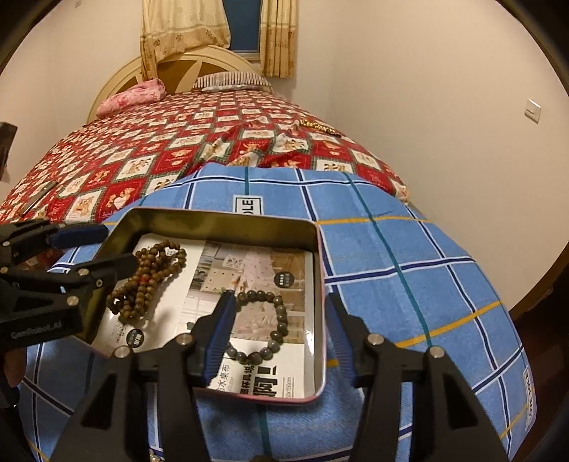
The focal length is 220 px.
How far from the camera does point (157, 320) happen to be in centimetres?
16.0

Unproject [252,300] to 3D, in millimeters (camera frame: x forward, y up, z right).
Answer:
(182, -50, -22)

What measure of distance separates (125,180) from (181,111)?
2.354 feet

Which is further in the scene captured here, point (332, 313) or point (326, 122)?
point (326, 122)

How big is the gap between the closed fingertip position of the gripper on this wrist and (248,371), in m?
0.062

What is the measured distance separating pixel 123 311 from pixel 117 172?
0.355m

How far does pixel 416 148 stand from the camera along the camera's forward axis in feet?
3.512

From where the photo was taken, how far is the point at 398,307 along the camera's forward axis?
17.6 centimetres

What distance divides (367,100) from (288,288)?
182.0 cm

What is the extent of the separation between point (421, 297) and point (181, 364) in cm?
21.5

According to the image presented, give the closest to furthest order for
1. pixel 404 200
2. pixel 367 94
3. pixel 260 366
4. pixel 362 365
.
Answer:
1. pixel 362 365
2. pixel 260 366
3. pixel 404 200
4. pixel 367 94

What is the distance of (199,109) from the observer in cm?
83.1

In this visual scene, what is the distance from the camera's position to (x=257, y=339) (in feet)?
0.517

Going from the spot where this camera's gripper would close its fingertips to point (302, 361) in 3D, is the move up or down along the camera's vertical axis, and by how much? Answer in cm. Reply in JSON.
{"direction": "down", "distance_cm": 5.2}

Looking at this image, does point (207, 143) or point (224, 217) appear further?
point (207, 143)

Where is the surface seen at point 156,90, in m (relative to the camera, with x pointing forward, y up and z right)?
(1.222, 1.215, -0.967)

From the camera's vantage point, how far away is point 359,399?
0.401 feet

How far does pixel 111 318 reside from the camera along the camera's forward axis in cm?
14.9

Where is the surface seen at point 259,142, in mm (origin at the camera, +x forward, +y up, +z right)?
(427, 213, -39)

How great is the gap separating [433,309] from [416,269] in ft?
0.163

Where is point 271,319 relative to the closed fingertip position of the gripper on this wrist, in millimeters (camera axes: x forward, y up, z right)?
(42, -27, -6)

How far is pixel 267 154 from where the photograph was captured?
0.390 m

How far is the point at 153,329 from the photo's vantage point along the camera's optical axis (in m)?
0.153

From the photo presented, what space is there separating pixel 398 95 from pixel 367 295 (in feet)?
5.066

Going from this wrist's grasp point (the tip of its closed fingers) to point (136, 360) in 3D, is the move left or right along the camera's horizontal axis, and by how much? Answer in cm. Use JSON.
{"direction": "left", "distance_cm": 5.6}

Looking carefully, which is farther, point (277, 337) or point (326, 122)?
point (326, 122)

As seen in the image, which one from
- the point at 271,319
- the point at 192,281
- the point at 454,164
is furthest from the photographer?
the point at 454,164
